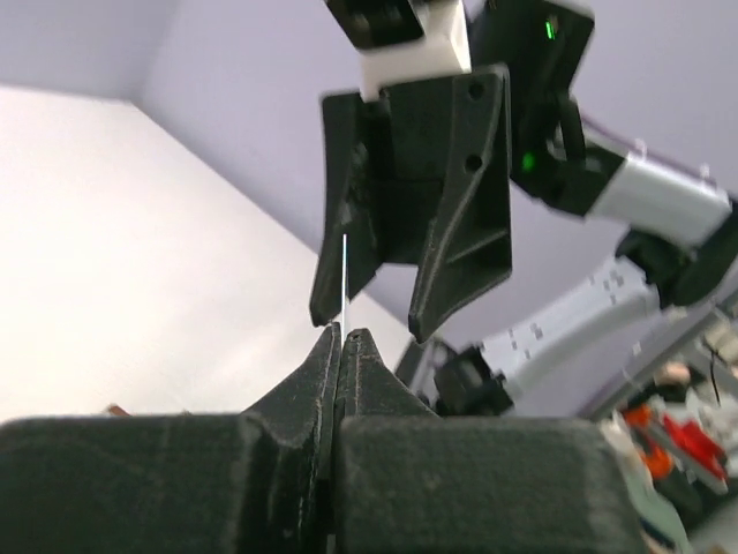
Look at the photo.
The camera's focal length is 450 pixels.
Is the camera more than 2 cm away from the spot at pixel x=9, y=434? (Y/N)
Y
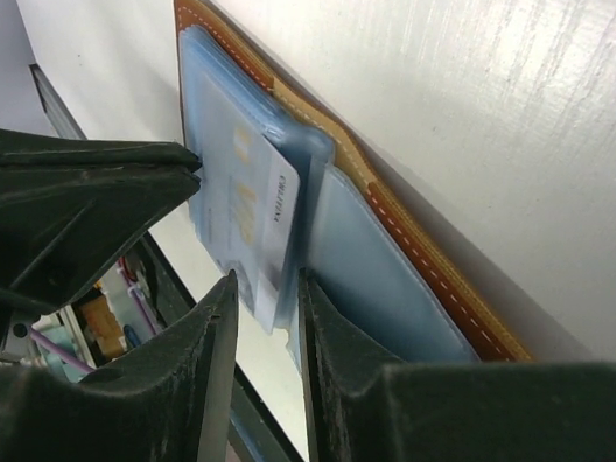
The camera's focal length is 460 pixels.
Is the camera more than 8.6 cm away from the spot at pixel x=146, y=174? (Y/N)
Y
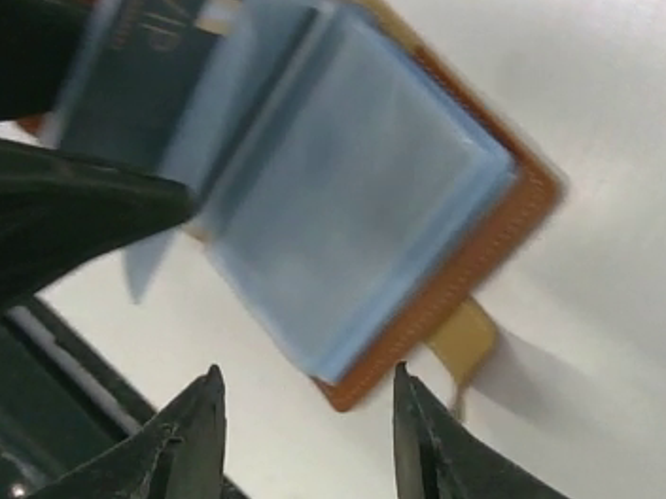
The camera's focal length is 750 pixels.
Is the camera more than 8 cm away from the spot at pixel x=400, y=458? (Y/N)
Y
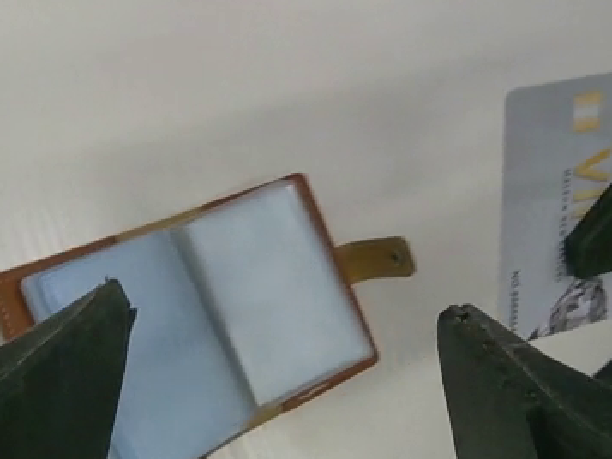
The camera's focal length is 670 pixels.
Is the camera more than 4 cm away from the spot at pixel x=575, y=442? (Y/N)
Y
